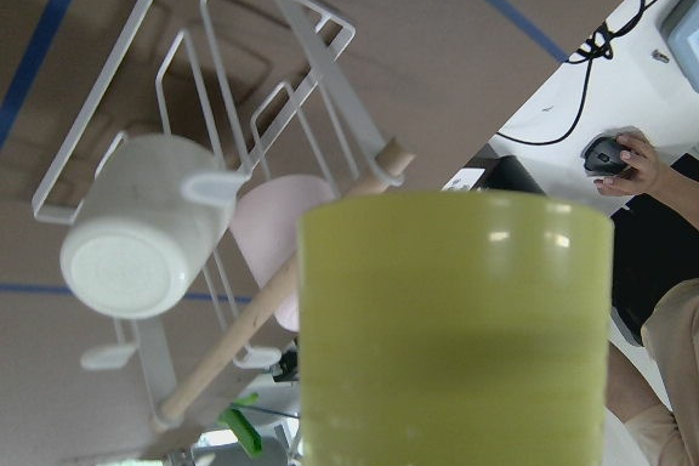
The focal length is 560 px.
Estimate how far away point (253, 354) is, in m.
0.36
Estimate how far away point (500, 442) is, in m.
0.11
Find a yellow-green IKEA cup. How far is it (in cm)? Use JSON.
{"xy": [456, 307], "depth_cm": 10.7}
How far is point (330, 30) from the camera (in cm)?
39.1
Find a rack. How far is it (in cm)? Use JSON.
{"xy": [384, 160], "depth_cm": 25.0}
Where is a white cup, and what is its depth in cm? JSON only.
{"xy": [138, 243], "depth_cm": 24.7}
